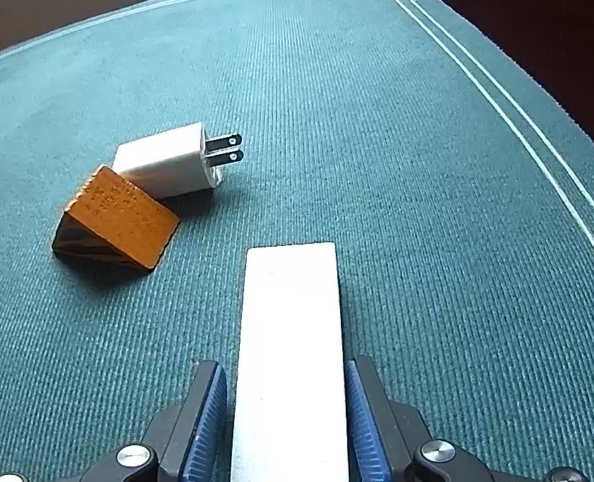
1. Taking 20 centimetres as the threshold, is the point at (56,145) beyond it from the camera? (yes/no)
Yes
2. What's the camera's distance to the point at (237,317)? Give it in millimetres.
146 millimetres
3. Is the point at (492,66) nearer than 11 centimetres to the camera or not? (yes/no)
No
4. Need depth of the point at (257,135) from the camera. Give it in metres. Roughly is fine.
0.22 metres
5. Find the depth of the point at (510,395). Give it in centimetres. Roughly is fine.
12 centimetres
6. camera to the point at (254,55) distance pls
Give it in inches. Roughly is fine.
12 inches
